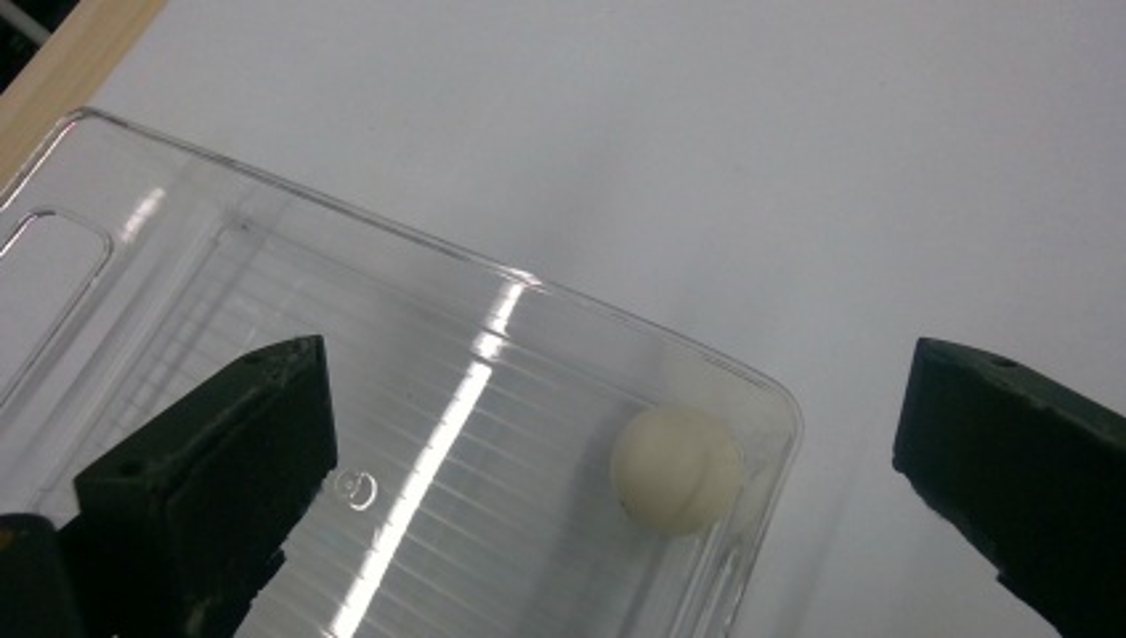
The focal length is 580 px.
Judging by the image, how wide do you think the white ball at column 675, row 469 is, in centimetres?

About 4 cm.

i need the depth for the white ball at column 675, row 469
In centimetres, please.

About 19 cm.

